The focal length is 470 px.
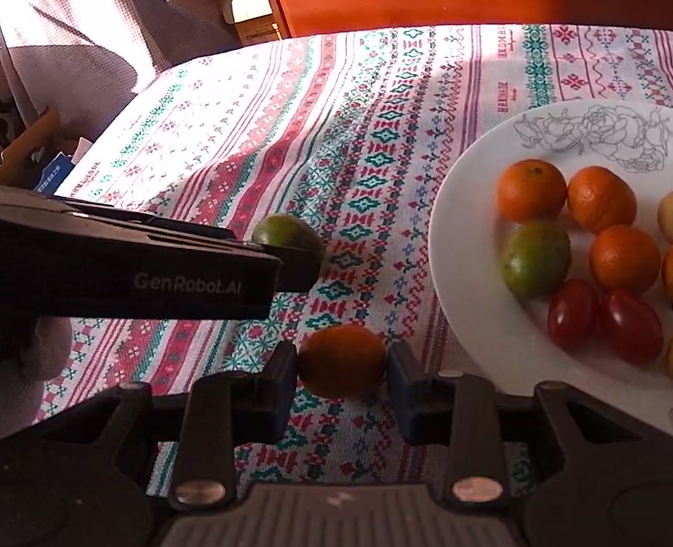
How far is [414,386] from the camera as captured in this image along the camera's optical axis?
10.0 cm

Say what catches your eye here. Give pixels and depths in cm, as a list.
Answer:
- orange fruit [342,360]: 13.3 cm

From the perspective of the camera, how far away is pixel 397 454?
0.525ft

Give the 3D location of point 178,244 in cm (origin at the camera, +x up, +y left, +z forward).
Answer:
(0.7, 3.9, 11.2)

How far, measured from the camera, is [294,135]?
0.301 meters

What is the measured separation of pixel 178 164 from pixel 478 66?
0.225 meters

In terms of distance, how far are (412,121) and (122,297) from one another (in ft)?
0.706

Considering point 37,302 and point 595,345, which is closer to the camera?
point 37,302

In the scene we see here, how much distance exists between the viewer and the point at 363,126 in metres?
0.279

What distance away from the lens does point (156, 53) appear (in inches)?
20.52

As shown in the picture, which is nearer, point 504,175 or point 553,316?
point 553,316

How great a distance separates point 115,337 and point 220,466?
0.639ft

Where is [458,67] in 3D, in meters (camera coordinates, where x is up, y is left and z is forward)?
(0.144, -0.086, 0.301)

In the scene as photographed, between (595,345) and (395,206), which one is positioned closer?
(595,345)

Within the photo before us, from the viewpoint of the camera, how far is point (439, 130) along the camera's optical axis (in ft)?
0.867

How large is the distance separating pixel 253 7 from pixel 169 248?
517mm

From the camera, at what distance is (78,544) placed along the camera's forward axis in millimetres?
44

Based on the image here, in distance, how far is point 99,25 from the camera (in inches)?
19.11
